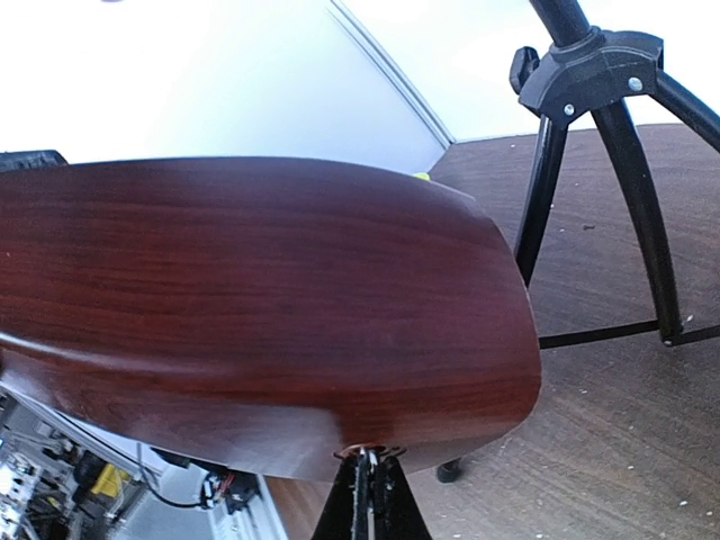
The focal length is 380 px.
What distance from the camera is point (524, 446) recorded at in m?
0.280

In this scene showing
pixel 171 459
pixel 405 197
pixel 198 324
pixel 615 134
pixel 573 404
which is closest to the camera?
pixel 198 324

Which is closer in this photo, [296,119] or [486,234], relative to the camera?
[486,234]

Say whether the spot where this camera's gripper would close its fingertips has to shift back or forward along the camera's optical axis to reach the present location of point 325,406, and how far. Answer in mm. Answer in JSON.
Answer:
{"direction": "back", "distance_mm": 24}

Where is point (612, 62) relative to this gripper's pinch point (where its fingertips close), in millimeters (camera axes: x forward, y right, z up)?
(20, 94, 134)

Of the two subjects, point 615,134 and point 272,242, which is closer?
point 272,242

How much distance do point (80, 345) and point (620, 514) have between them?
0.310 meters

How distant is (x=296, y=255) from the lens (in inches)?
3.03

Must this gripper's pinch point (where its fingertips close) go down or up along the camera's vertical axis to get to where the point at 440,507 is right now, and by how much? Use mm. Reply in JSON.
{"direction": "down", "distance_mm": 159}

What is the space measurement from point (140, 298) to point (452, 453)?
0.087 metres

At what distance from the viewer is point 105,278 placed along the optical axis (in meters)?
0.066

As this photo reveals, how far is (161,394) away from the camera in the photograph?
64mm

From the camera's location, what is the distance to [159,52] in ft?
1.823

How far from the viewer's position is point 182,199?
78 mm

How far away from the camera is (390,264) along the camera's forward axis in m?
0.081

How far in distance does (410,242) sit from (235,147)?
663 mm

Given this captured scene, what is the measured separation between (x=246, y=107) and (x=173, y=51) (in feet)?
0.610

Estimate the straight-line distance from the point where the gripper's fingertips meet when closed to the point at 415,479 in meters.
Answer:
0.284

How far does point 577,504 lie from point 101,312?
307mm

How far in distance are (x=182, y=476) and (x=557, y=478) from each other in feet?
2.214

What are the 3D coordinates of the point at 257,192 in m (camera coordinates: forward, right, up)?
(0.083, -0.024, 0.017)

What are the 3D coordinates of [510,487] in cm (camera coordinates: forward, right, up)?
(26.2, 11.9, -18.0)

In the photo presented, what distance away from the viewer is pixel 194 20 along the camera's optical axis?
1.872ft

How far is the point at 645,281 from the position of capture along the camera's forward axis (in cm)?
29.2

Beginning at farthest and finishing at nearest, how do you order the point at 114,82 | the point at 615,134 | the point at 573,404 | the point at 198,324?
the point at 114,82 > the point at 573,404 > the point at 615,134 > the point at 198,324

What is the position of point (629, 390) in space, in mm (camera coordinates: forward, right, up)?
(245, 212, -99)

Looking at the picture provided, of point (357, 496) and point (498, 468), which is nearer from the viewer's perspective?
point (357, 496)
